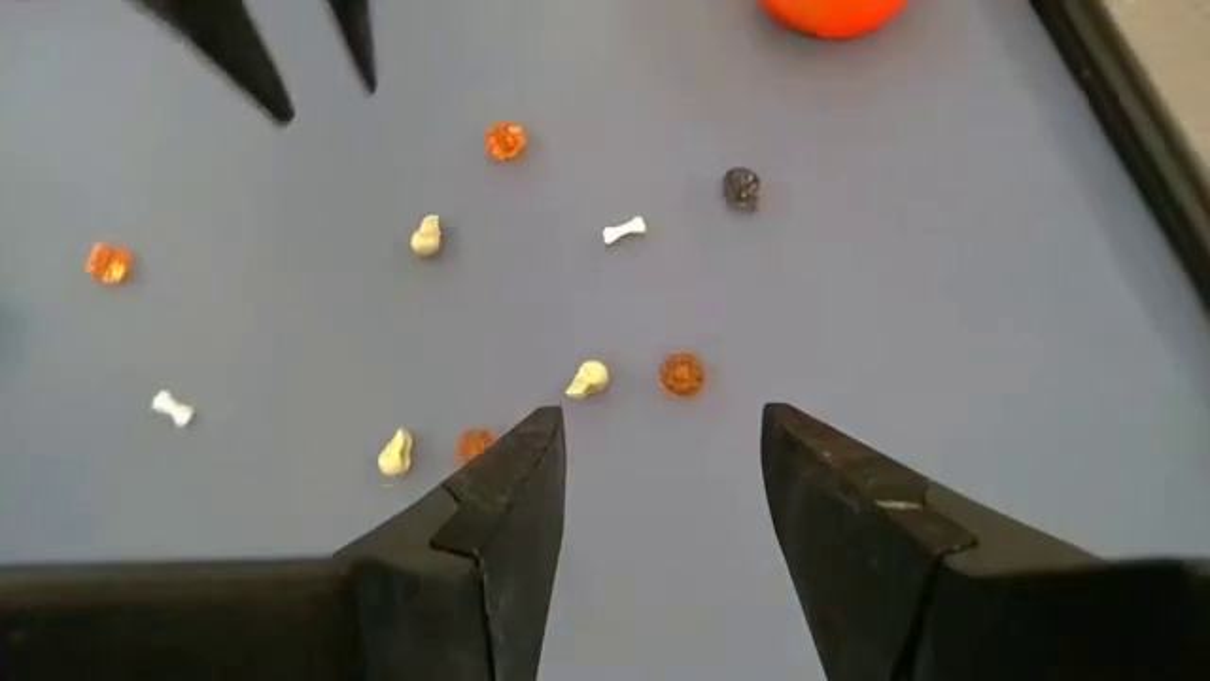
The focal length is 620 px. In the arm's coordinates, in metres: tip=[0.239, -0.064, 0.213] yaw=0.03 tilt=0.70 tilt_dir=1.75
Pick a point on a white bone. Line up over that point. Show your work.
White bone: at (632, 227)
Spot straight below the gripper: (676, 505)
Gap right in the image ≈ -0.020 m
Gap up in the image ≈ 0.153 m
Image right, in the arm's axes = (cos(yaw), sin(yaw)) = (cos(0.03), sin(0.03)) = (1.000, 0.030)
Image up, in the arm's axes = (-sin(yaw), cos(yaw)) = (-0.030, 1.000)
Move = gap right × image right + gap up × image up = -0.020 × (1.000, 0.030) + 0.153 × (-0.030, 1.000) = (-0.025, 0.152) m
Target = tip + move = (0.239, -0.064) + (-0.025, 0.152) = (0.214, 0.088) m
Length of the move = √((-0.025)² + 0.152²) = 0.154 m
Lined up before the move (within 0.02 m)? 0.154 ≥ 0.02, so no
